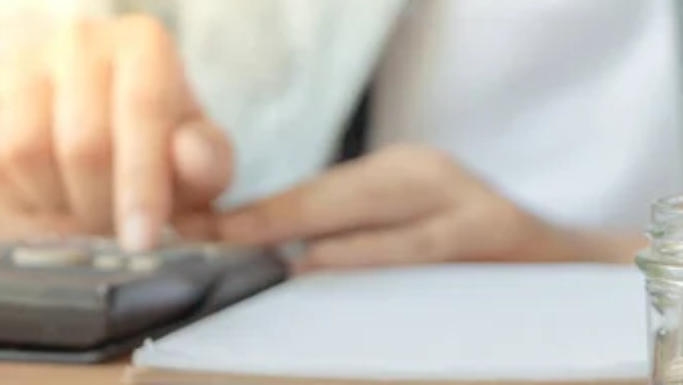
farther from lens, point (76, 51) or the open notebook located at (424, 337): point (76, 51)
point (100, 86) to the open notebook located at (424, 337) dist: 27.3 cm
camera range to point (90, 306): 72.8 cm
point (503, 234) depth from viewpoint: 99.9 cm
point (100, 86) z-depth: 94.4 cm
